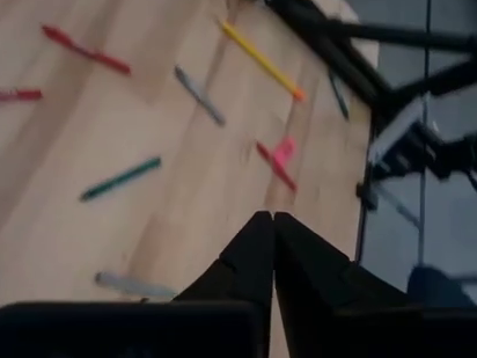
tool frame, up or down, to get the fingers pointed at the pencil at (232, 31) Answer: Move up.
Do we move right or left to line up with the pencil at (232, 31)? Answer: For the pencil at (232, 31), it's left.
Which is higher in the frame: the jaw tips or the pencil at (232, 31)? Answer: The pencil at (232, 31) is higher in the frame.
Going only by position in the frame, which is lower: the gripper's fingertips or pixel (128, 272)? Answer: In the frame, pixel (128, 272) appears lower than the gripper's fingertips.
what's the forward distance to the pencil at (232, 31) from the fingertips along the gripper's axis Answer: Estimated 437 mm.
